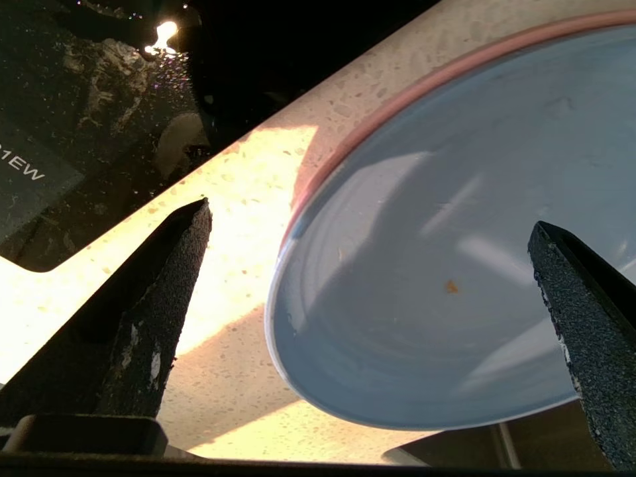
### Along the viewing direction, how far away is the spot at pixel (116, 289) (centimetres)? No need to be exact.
9 cm

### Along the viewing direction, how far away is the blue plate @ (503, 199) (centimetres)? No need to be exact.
16 cm

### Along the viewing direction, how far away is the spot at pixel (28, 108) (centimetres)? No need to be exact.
13 cm

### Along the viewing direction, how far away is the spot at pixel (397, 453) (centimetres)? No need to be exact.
35 cm

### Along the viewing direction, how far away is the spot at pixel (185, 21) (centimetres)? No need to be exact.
12 cm

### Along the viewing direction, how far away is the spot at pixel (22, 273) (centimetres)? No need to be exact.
18 cm

